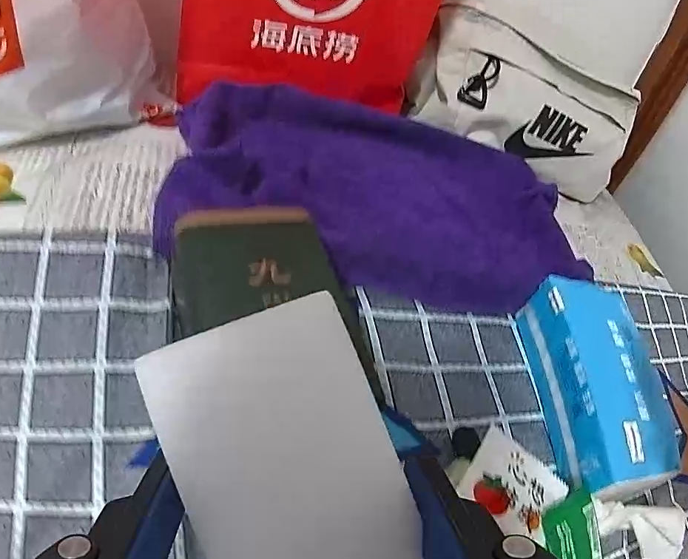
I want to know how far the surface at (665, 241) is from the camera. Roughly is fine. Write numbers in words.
Sixty-five centimetres.
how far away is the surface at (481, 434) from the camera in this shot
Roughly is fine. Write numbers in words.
Twenty-seven centimetres.
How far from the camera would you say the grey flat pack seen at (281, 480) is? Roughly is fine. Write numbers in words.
Nine centimetres.
